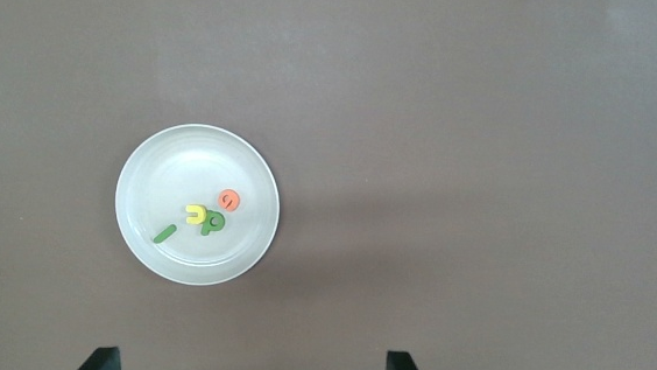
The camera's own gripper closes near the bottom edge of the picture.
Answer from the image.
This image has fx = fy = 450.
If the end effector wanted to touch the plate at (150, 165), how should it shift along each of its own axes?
Left: 15.3 centimetres, up: 5.1 centimetres and forward: 40.2 centimetres

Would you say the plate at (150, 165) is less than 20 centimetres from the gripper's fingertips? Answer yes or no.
No

